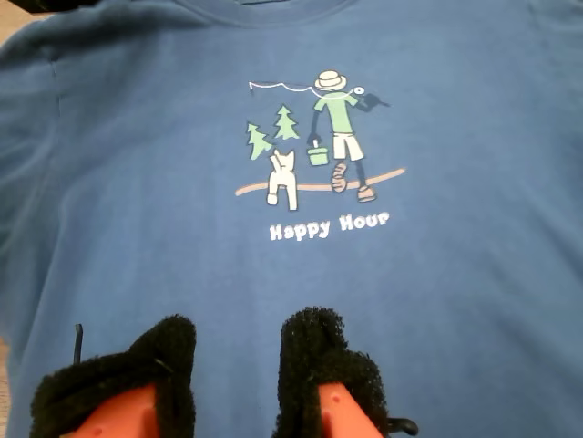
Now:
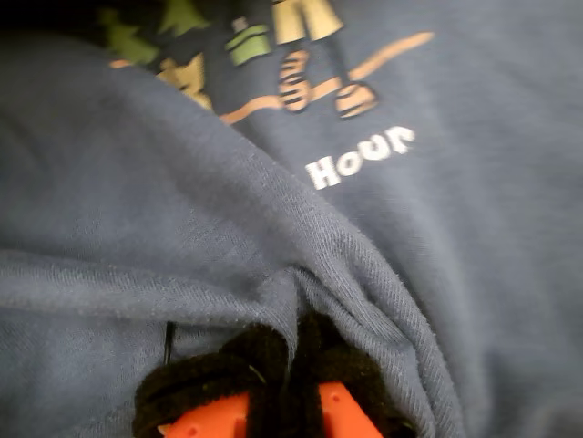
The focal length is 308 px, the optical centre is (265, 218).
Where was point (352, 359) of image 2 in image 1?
on the gripper
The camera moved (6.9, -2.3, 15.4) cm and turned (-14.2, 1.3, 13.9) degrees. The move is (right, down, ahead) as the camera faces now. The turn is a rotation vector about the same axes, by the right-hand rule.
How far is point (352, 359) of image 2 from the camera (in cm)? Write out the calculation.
Same point in image 1: it moves with the camera, so can't triangulate
Depth ≈ 8.6 cm
